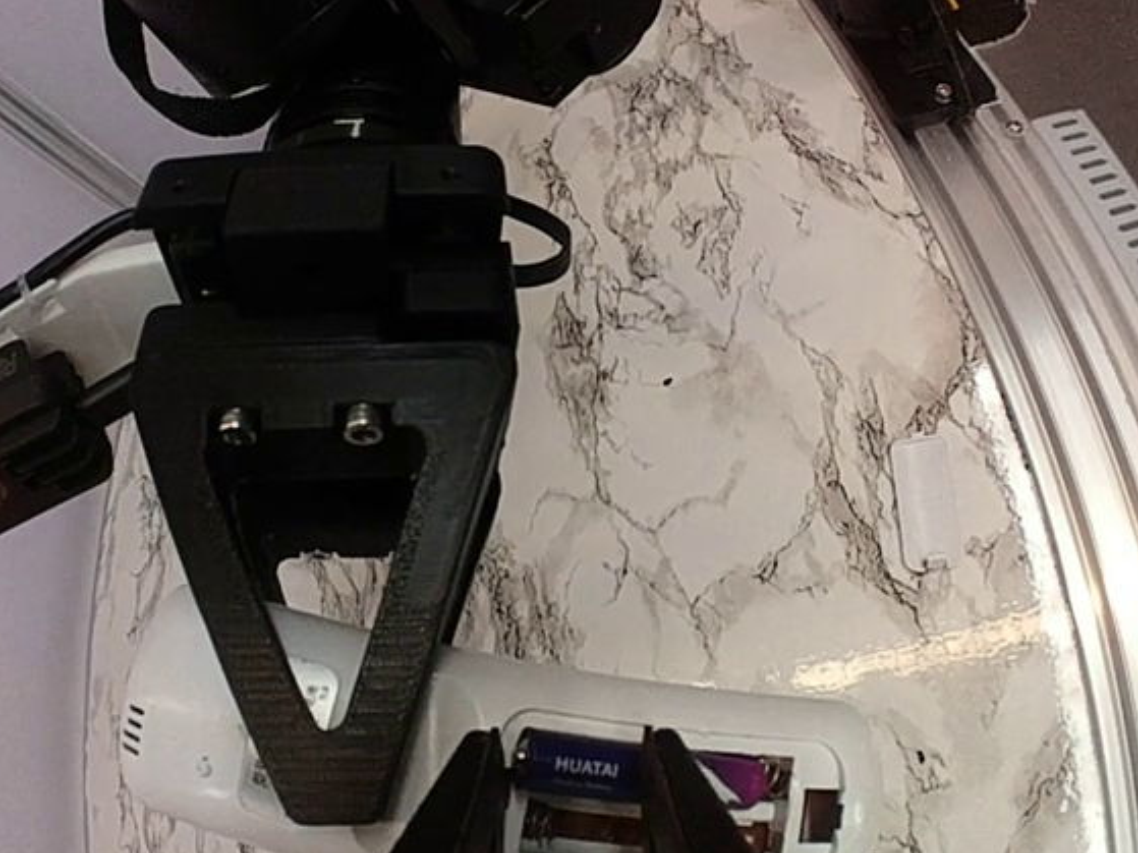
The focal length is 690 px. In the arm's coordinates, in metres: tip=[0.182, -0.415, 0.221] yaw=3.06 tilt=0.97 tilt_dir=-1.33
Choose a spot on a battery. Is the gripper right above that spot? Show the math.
Battery: at (583, 770)
Where the gripper would land: (590, 758)
Gap right in the picture: about -0.001 m
Gap up in the picture: about -0.001 m
Picture right, in the arm's axes = (cos(yaw), sin(yaw)) = (cos(3.06), sin(3.06)) = (-0.997, 0.082)
Picture up, in the arm's axes = (-sin(yaw), cos(yaw)) = (-0.082, -0.997)
Move = gap right * picture right + gap up * picture up = -0.001 * (-0.997, 0.082) + (-0.001) * (-0.082, -0.997) = (0.001, 0.001) m
Goal = tip + move = (0.182, -0.415) + (0.001, 0.001) = (0.183, -0.414) m
Distance to move = sqrt(0.001^2 + 0.001^2) = 0.001 m
Lined up (within 0.02 m)? 0.001 < 0.02, so yes
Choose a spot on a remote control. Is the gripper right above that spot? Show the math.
Remote control: at (573, 697)
Where the gripper would land: (590, 758)
Gap right in the picture: about -0.004 m
Gap up in the picture: about 0.011 m
Picture right, in the arm's axes = (cos(yaw), sin(yaw)) = (cos(3.06), sin(3.06)) = (-0.997, 0.082)
Picture up, in the arm's axes = (-sin(yaw), cos(yaw)) = (-0.082, -0.997)
Move = gap right * picture right + gap up * picture up = -0.004 * (-0.997, 0.082) + 0.011 * (-0.082, -0.997) = (0.003, -0.011) m
Goal = tip + move = (0.182, -0.415) + (0.003, -0.011) = (0.185, -0.426) m
Distance to move = sqrt(0.003^2 + (-0.011)^2) = 0.011 m
Lined up (within 0.02 m)? 0.011 < 0.02, so yes
